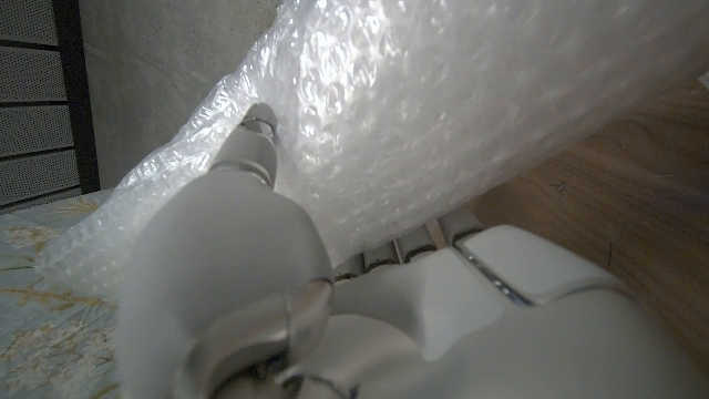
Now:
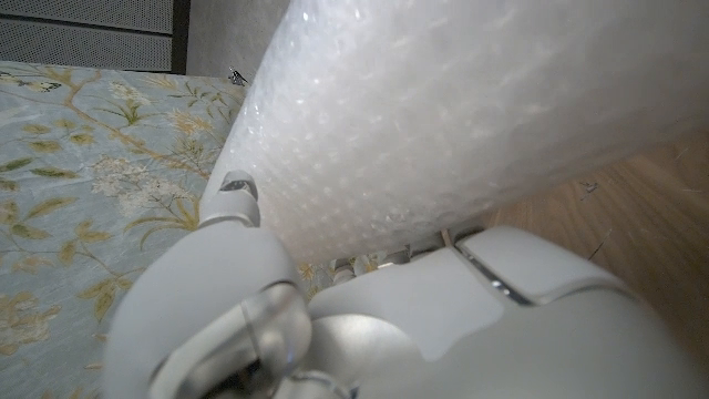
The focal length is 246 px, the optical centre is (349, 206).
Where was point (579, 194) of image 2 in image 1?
[553, 195]
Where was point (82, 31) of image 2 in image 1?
out of view
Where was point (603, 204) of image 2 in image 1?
[584, 202]
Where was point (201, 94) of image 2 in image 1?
hidden
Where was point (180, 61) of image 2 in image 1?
[89, 175]
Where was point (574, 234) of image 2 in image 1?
[575, 237]
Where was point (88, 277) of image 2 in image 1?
out of view
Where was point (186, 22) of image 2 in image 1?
[90, 129]
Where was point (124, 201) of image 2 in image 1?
[60, 383]
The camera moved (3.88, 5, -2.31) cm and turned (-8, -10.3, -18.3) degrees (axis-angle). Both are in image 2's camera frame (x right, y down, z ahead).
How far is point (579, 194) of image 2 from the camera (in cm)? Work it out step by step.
Match in image 1: (553, 195)
Lens distortion: small
Corrected for the turn = (553, 195) rotated by (8, 10.3, 18.3) degrees = (637, 241)
Shift in x = 637 − 579 = 58 px
Pixels from centre = 637 − 349 = 288 px
Depth = (focal length × move right − pixels from centre × move ahead) / shift = (246 × 3.88 − 288 × (-2.31)) / 58 = (954.48 − (-665.28)) / 58 = 1619.76 / 58 = 27.9 cm
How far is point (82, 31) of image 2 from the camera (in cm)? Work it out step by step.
Match in image 1: out of view, so can't triangulate
Depth by eye ≈ 106.4 cm
